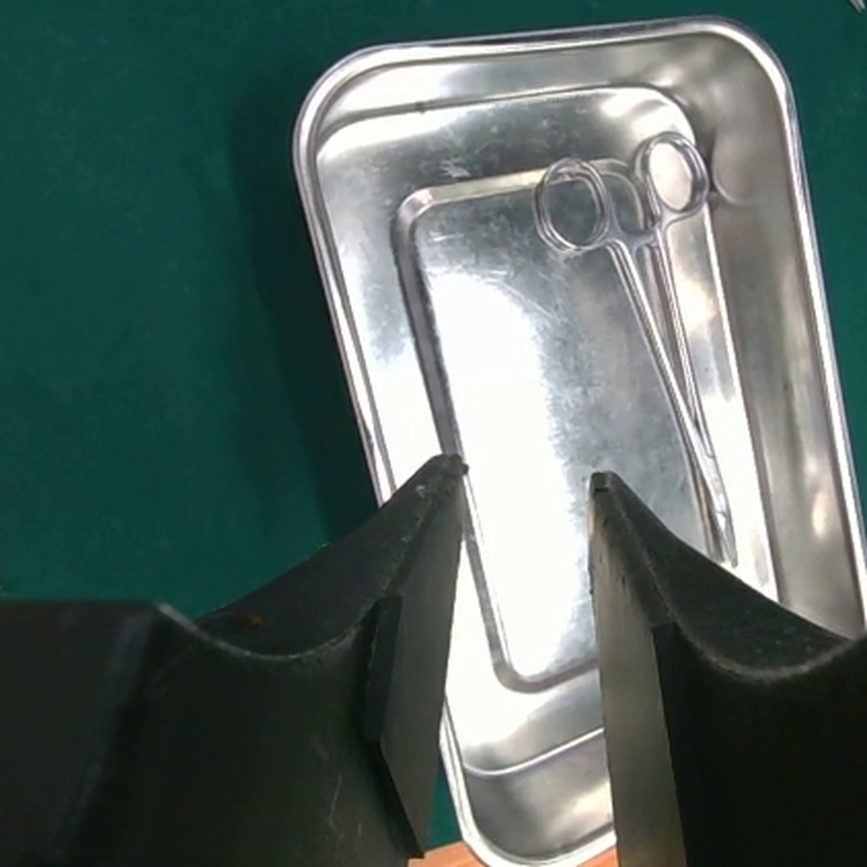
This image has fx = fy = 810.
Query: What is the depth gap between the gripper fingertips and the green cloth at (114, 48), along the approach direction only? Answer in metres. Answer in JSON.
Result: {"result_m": 0.128}
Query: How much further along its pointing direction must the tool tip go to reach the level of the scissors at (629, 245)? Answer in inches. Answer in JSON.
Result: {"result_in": 5.5}
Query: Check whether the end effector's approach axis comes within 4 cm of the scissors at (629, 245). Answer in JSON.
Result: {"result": false}
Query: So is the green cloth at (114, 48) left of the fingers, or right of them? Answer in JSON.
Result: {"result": "left"}
